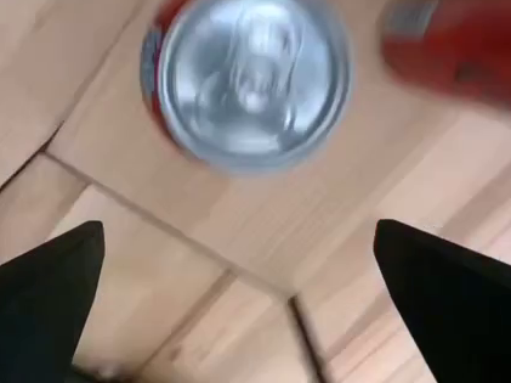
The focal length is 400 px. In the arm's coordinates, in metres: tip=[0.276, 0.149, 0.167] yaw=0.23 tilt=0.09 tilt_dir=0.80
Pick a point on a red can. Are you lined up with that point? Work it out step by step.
Red can: pixel (489, 37)
Going straight down, the gripper lands at: (214, 144)
Offset right in the picture ~ 0.103 m
Offset up in the picture ~ 0.053 m
Picture right, in the arm's axes = (cos(yaw), sin(yaw)) = (cos(0.23), sin(0.23)) = (0.974, 0.228)
Picture up, in the arm's axes = (-sin(yaw), cos(yaw)) = (-0.228, 0.974)
Move = offset right * picture right + offset up * picture up = 0.103 * (0.974, 0.228) + 0.053 * (-0.228, 0.974) = (0.088, 0.075) m
Target = tip + move = (0.276, 0.149) + (0.088, 0.075) = (0.364, 0.224) m
Distance to move = sqrt(0.088**2 + 0.075**2) = 0.116 m
Lined up (within 0.02 m)? 0.116 >= 0.02, so no
